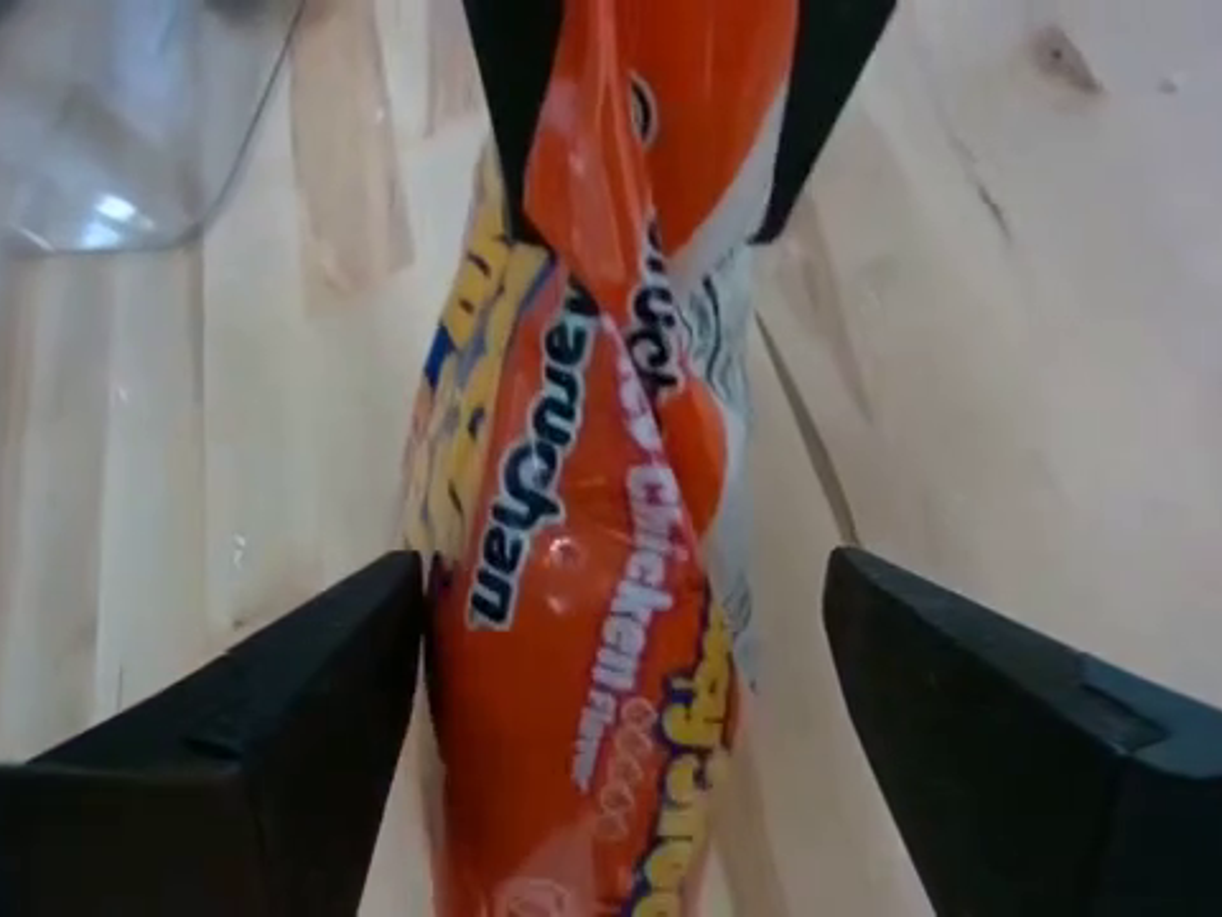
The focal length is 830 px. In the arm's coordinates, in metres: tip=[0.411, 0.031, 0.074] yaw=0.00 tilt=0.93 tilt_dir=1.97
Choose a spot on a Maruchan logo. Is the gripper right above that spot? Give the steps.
Maruchan logo: at (528, 508)
Where the gripper would land: (642, 599)
Offset right in the picture ~ 0.004 m
Offset up in the picture ~ -0.002 m
Picture right, in the arm's axes = (cos(yaw), sin(yaw)) = (cos(0.00), sin(0.00)) = (1.000, 0.000)
Picture up, in the arm's axes = (-sin(yaw), cos(yaw)) = (0.000, 1.000)
Move = offset right * picture right + offset up * picture up = 0.004 * (1.000, 0.000) + (-0.002) * (0.000, 1.000) = (0.004, -0.002) m
Target = tip + move = (0.411, 0.031) + (0.004, -0.002) = (0.415, 0.029) m
Length of the move = sqrt(0.004**2 + (-0.002)**2) = 0.004 m
Lined up (within 0.02 m)? 0.004 < 0.02, so yes
